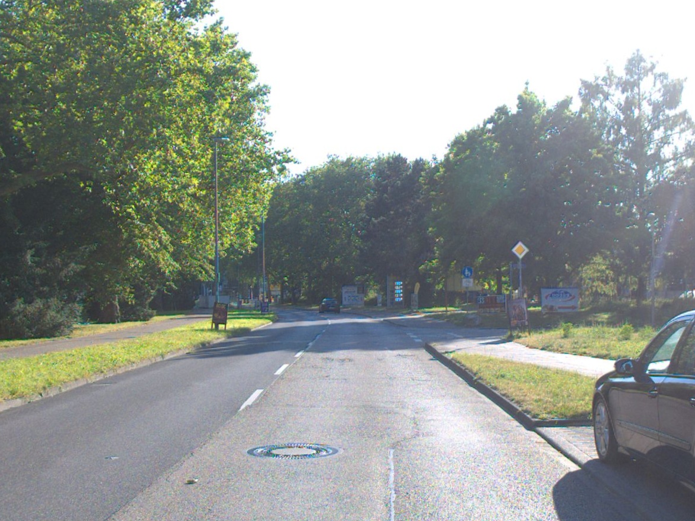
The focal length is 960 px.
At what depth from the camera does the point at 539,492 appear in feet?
25.3

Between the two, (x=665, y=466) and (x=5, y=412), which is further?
(x=5, y=412)

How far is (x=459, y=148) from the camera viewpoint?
57.5m

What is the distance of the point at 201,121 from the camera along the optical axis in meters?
33.7

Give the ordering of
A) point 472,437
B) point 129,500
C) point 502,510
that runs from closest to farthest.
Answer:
1. point 502,510
2. point 129,500
3. point 472,437

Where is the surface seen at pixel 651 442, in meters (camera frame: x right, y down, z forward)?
(2.90, 1.66, 9.00)

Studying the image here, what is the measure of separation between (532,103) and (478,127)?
5.00 meters

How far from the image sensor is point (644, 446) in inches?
358

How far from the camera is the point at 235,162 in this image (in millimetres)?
53085

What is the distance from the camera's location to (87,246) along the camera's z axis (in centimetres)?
4444

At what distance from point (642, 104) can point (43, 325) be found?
5081 centimetres

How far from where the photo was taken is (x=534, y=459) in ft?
30.1

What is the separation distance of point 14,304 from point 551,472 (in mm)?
31118

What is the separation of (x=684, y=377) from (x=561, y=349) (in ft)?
59.0

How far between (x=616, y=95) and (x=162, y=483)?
7112 cm

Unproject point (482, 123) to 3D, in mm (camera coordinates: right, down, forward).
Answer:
(8366, -8032, 58852)

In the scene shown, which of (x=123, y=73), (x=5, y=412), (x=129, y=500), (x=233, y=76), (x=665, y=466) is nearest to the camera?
(x=129, y=500)

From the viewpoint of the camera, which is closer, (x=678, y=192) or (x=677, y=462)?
(x=677, y=462)

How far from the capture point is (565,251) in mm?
51998

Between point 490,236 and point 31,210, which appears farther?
point 490,236

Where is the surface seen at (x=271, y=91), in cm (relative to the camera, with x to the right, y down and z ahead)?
(-451, -965, 5762)

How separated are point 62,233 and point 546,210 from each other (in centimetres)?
2629

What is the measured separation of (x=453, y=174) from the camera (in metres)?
57.0
